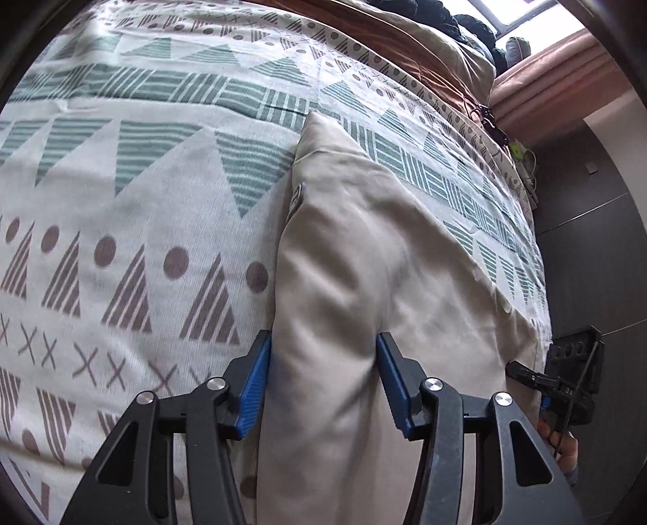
the spot at (257, 242) depth (from camera) (cm) ... 13.0
the spot at (243, 383) depth (from camera) (cm) ... 7.6
the spot at (263, 254) depth (from camera) (cm) ... 13.0
the spot at (192, 179) depth (from camera) (cm) ... 12.1
the spot at (334, 180) depth (from camera) (cm) ... 14.0
the spot at (456, 394) depth (from camera) (cm) ... 6.7
the spot at (129, 246) z distance from camera (cm) ... 9.5
line length the spot at (257, 242) to the spot at (192, 179) (cm) ... 5.5
